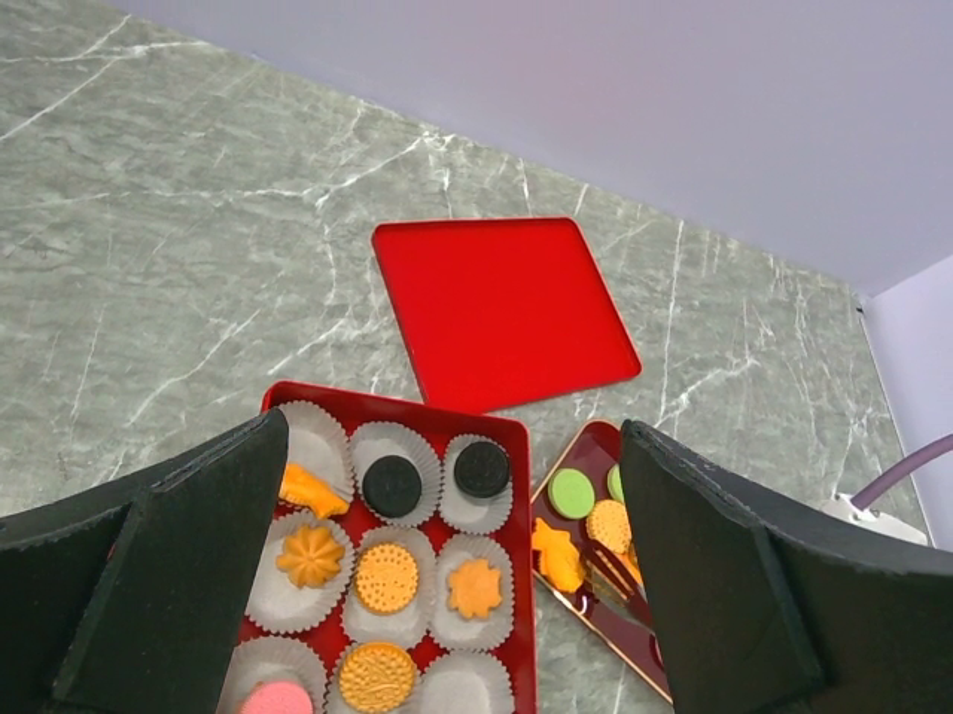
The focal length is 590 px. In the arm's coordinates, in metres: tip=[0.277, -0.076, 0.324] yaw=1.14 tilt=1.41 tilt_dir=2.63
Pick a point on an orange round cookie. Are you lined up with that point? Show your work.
Orange round cookie: pixel (384, 580)
Going straight down, the gripper lands at: (276, 585)
Offset right in the picture ≈ 0.074 m
Offset up in the picture ≈ 0.007 m
Picture right, in the arm's axes = (cos(yaw), sin(yaw)) = (cos(1.14), sin(1.14)) = (0.418, 0.909)
Picture up, in the arm's axes = (-sin(yaw), cos(yaw)) = (-0.909, 0.418)
Move = offset right · picture right + offset up · picture up = 0.074 · (0.418, 0.909) + 0.007 · (-0.909, 0.418) = (0.025, 0.070) m
Goal = tip + move = (0.277, -0.076) + (0.025, 0.070) = (0.302, -0.006) m
Distance to move = √(0.025² + 0.070²) = 0.074 m
Lined up (within 0.02 m)? 0.074 ≥ 0.02, so no
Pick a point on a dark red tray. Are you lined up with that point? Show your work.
Dark red tray: pixel (593, 449)
Going straight down, the gripper lands at: (276, 585)
Offset right in the picture ≈ 0.265 m
Offset up in the picture ≈ 0.139 m
Picture right, in the arm's axes = (cos(yaw), sin(yaw)) = (cos(1.14), sin(1.14)) = (0.418, 0.909)
Picture up, in the arm's axes = (-sin(yaw), cos(yaw)) = (-0.909, 0.418)
Move = offset right · picture right + offset up · picture up = 0.265 · (0.418, 0.909) + 0.139 · (-0.909, 0.418) = (-0.016, 0.299) m
Goal = tip + move = (0.277, -0.076) + (-0.016, 0.299) = (0.261, 0.223) m
Distance to move = √((-0.016)² + 0.299²) = 0.299 m
Lined up (within 0.02 m)? 0.299 ≥ 0.02, so no
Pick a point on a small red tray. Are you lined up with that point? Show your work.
Small red tray: pixel (508, 316)
Going straight down, the gripper lands at: (276, 585)
Offset right in the picture ≈ 0.177 m
Offset up in the picture ≈ 0.265 m
Picture right, in the arm's axes = (cos(yaw), sin(yaw)) = (cos(1.14), sin(1.14)) = (0.418, 0.909)
Picture up, in the arm's axes = (-sin(yaw), cos(yaw)) = (-0.909, 0.418)
Move = offset right · picture right + offset up · picture up = 0.177 · (0.418, 0.909) + 0.265 · (-0.909, 0.418) = (-0.167, 0.272) m
Goal = tip + move = (0.277, -0.076) + (-0.167, 0.272) = (0.110, 0.196) m
Distance to move = √((-0.167)² + 0.272²) = 0.319 m
Lined up (within 0.02 m)? 0.319 ≥ 0.02, so no
